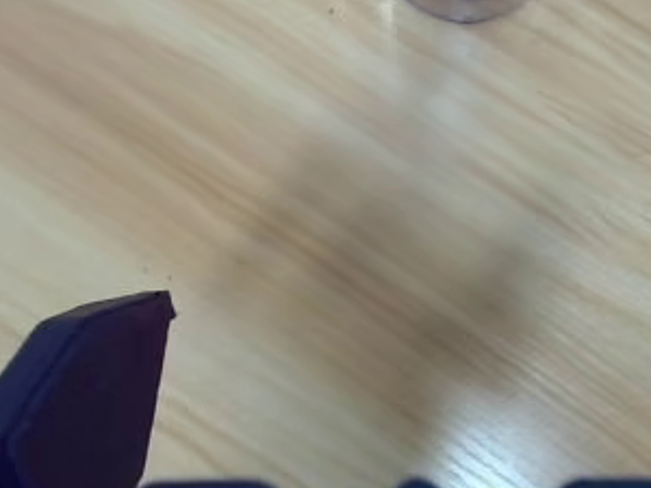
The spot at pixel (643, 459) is 0 cm above the tabletop.
